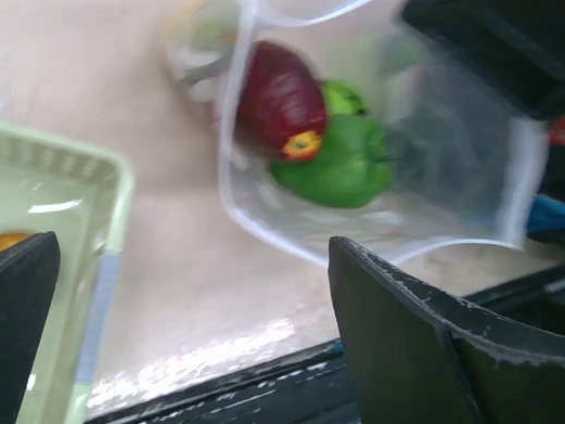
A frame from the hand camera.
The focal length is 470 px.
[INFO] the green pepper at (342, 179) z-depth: 13.0 inches.
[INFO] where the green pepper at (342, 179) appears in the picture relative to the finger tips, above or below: Above.
